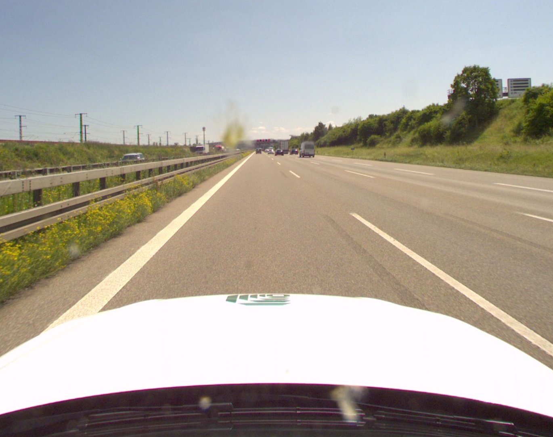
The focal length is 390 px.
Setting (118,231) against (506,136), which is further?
(506,136)

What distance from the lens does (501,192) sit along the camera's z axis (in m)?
13.4

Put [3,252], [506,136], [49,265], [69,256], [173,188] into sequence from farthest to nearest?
[506,136] → [173,188] → [69,256] → [49,265] → [3,252]

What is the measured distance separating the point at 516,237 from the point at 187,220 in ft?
20.1

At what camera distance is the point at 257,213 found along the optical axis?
9464 millimetres

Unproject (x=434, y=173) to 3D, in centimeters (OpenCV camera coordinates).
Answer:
(895, -262, 2293)

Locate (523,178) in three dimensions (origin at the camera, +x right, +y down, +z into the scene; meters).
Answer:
(11.24, -1.89, 18.66)

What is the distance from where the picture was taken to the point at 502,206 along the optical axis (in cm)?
1025

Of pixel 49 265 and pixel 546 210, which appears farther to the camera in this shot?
pixel 546 210

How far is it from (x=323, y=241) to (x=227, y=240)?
1601 mm

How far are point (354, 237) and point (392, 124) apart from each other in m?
77.8

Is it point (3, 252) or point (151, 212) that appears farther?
point (151, 212)

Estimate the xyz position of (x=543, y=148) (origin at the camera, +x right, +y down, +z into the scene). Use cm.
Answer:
(1871, -500, 2849)

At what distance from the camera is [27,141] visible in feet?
165

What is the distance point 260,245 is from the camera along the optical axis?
6.47m

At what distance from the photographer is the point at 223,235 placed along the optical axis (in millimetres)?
7131

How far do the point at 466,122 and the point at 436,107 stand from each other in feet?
45.8

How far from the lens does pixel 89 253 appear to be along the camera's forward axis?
584 cm

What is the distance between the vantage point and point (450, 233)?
23.7 feet

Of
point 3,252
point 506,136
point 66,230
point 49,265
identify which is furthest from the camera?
point 506,136

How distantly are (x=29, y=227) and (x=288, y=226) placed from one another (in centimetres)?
446

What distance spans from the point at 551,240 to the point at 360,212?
148 inches

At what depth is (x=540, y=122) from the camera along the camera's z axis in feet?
116
